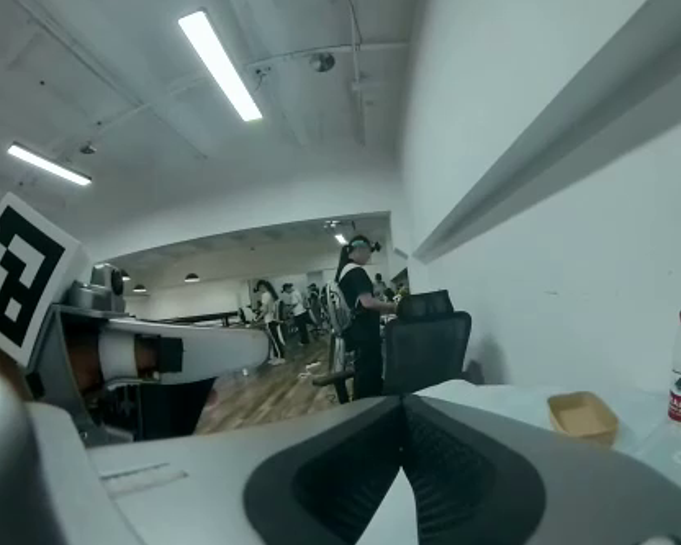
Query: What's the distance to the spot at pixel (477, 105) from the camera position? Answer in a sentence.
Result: The distance between the lens and the spot at pixel (477, 105) is 0.79 m.
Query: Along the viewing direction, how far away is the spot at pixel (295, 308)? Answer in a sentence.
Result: The spot at pixel (295, 308) lies at roughly 5.07 m from the camera.
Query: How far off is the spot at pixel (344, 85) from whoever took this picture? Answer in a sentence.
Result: The spot at pixel (344, 85) appears at a camera distance of 2.35 m.
